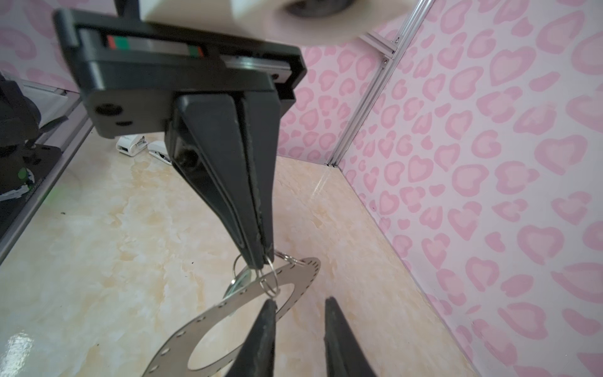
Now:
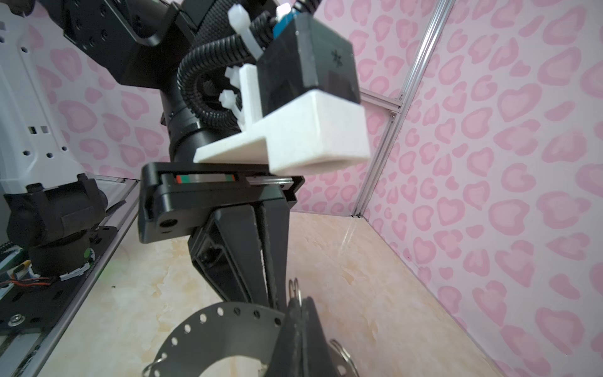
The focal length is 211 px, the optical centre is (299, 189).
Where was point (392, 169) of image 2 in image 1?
[374, 121]
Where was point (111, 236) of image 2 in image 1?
[54, 157]
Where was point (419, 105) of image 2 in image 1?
[413, 53]
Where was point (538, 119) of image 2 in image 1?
[522, 87]
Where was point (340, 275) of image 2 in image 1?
[309, 219]
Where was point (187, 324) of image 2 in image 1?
moved
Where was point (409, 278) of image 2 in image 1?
[371, 226]
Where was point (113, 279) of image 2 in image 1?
[62, 205]
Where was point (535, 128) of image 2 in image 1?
[517, 96]
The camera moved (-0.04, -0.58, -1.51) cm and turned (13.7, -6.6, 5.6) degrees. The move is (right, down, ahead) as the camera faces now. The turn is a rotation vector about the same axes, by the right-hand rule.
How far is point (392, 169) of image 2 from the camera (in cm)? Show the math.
In image 1: (374, 121)
Lens distortion: small
Without the rotation = (374, 121) rotated by (-13.7, 6.6, -5.6) degrees = (393, 164)
Disparity in y = 164 − 169 = -5 px, too small to triangulate
Estimated depth ≈ 75.8 cm
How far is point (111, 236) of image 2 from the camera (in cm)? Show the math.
In image 1: (54, 157)
Lens distortion: small
Without the rotation = (54, 157) rotated by (-13.7, 6.6, -5.6) degrees = (104, 229)
Disparity in x = 104 − 111 = -7 px, too small to triangulate
Estimated depth ≈ 41.2 cm
